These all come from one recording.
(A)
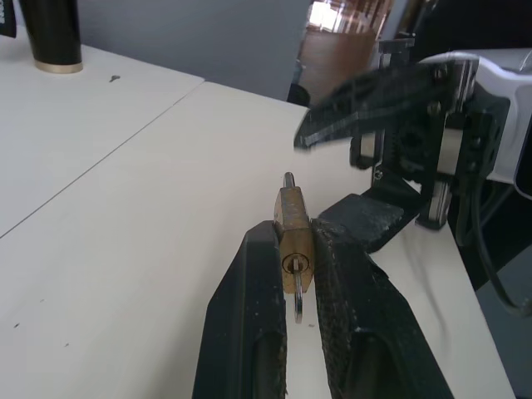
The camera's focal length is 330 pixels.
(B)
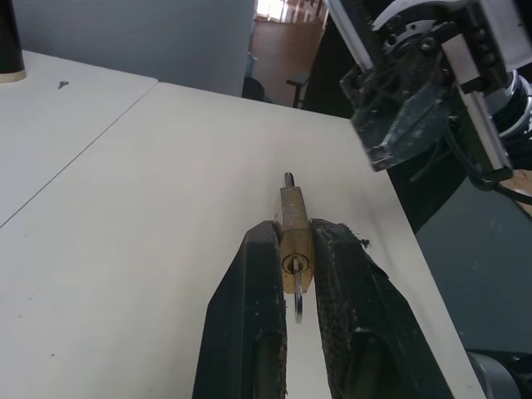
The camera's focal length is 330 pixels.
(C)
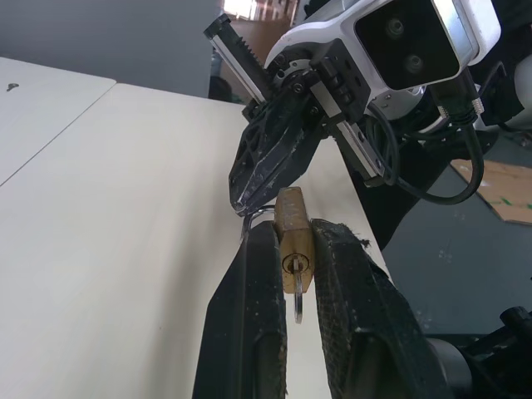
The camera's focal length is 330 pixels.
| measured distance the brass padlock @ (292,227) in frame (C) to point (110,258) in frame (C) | 22 cm. |
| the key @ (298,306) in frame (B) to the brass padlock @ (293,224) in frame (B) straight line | 2 cm. |
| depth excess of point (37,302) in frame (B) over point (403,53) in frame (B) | 9 cm. |
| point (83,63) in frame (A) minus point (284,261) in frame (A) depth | 48 cm. |
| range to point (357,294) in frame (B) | 7 cm. |
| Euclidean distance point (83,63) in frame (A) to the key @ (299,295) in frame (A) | 64 cm. |
